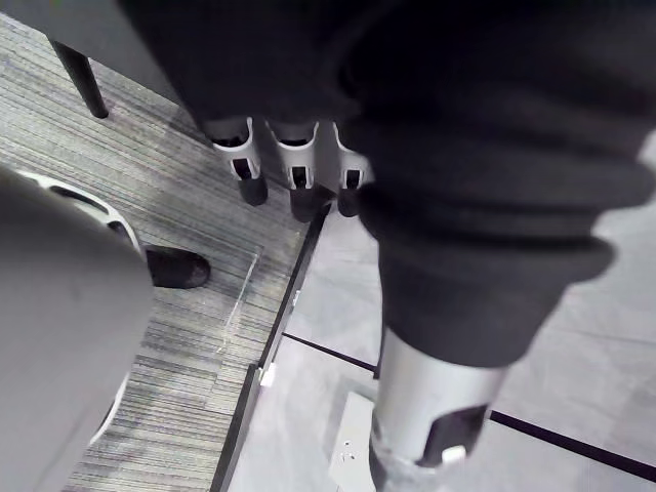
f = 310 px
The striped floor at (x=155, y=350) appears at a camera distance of 54.3 cm.
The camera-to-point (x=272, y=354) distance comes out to 62.1 cm.
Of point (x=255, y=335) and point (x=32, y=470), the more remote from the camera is point (x=255, y=335).
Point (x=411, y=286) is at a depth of 6.7 cm.
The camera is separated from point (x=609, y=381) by 16.9 cm.
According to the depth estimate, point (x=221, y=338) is 58.8 cm from the camera.
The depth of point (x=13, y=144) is 46.9 cm.
